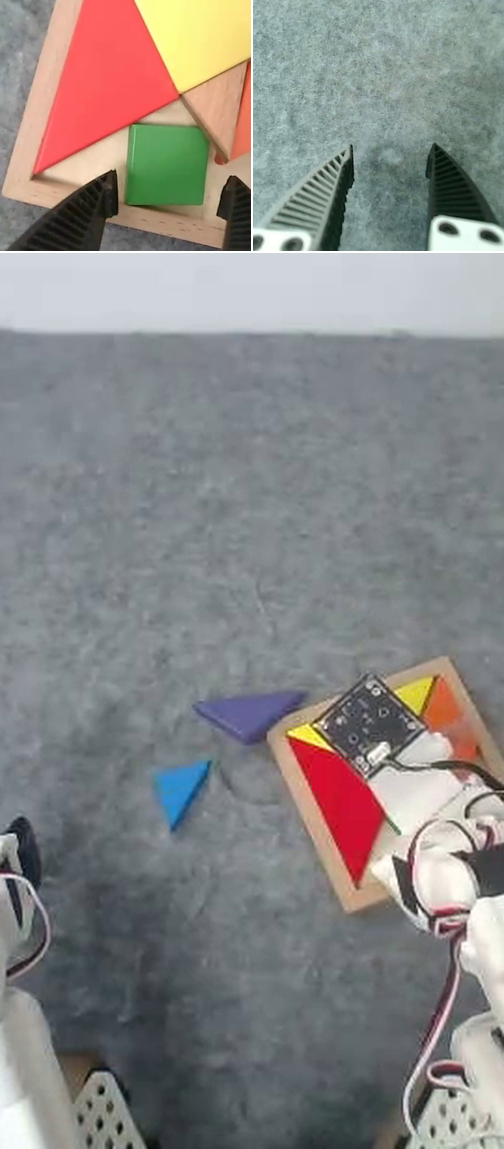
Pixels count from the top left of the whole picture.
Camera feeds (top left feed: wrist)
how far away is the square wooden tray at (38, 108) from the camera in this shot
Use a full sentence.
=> The depth of the square wooden tray at (38, 108) is 4.9 inches.
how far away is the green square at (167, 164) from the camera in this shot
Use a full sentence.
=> The depth of the green square at (167, 164) is 5.2 inches.
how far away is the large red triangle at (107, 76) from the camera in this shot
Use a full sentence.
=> The depth of the large red triangle at (107, 76) is 4.9 inches.
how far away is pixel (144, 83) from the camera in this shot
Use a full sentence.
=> The depth of pixel (144, 83) is 5.0 inches.
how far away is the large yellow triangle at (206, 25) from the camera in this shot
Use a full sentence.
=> The depth of the large yellow triangle at (206, 25) is 5.1 inches.
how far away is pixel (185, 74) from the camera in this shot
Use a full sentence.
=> The depth of pixel (185, 74) is 5.1 inches.
